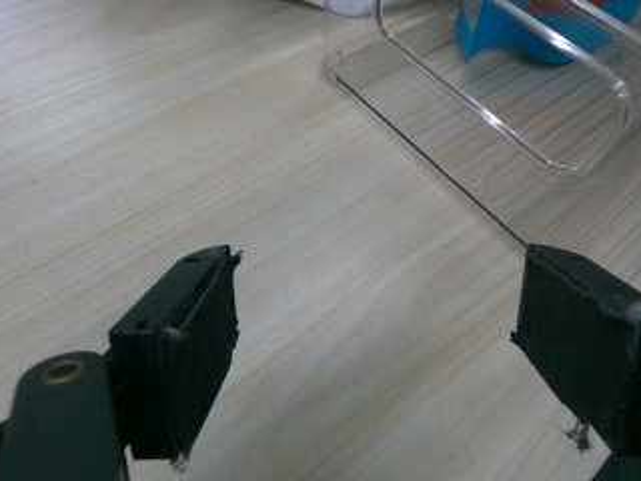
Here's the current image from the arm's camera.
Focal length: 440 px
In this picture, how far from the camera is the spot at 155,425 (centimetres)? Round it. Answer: About 7cm
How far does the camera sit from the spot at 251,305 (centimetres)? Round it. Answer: About 14cm
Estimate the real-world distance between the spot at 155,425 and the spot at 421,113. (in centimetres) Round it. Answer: About 16cm
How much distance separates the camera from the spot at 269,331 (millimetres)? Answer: About 133mm
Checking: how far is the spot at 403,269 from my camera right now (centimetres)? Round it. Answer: About 15cm
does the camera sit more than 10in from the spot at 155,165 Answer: No
